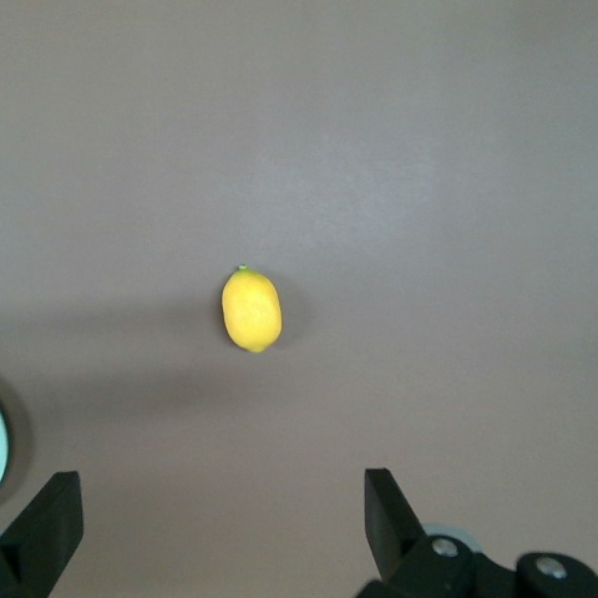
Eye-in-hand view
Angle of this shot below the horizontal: 82 degrees
